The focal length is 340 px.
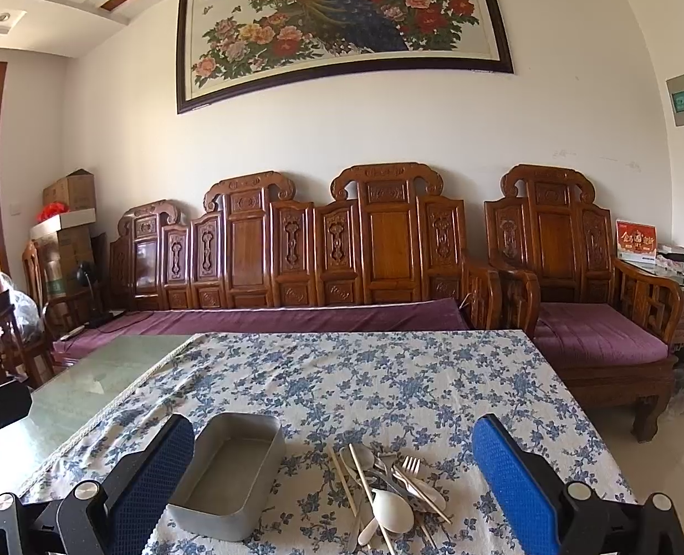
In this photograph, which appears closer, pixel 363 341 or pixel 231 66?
pixel 363 341

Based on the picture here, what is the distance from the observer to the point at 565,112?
131.6 centimetres

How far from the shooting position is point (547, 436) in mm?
433

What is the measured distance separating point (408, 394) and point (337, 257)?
1.038 meters

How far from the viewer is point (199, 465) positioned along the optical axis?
1.371ft

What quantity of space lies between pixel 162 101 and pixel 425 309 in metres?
1.923

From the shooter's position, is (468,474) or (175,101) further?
(175,101)

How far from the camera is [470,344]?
804mm

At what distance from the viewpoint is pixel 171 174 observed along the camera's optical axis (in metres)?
1.774

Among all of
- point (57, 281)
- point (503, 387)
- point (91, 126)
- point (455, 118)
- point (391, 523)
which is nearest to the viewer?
point (391, 523)

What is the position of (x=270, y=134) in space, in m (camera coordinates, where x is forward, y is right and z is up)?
(1.634, -0.361, 0.746)

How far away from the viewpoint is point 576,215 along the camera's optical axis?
1.353 m

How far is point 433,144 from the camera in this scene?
1504mm

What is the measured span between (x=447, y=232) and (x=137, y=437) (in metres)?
1.408

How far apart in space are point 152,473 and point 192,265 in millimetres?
1851

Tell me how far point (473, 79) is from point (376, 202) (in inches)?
32.32

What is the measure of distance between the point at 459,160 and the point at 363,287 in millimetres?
765

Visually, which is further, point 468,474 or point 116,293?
point 116,293

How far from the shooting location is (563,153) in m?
1.366

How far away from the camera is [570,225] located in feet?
4.471

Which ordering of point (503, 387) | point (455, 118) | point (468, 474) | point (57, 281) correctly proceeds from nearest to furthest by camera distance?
1. point (468, 474)
2. point (503, 387)
3. point (455, 118)
4. point (57, 281)

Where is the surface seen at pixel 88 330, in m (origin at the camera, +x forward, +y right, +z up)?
(1.481, -1.385, -0.240)

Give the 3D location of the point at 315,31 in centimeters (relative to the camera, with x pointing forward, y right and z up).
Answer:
(144.9, -12.8, 130.8)
